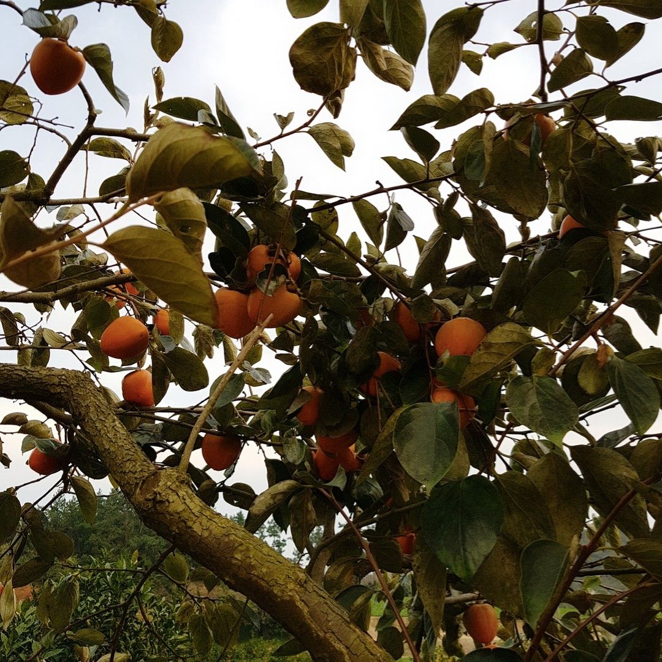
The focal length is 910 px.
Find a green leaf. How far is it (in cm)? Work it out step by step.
Pixel: (189, 162)
Opposite edges: (129, 172), (254, 151)
Size in the image = sqrt((254 - 129)**2 + (172 - 151)**2) = 127 px
Physical size ~ 11.0 cm
Depth = focal length * physical size / size in the image = 910 * 11.0 / 127 = 78.8 cm
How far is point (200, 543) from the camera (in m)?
1.05
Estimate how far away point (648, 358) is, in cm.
111.6
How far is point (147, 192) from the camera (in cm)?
80.5
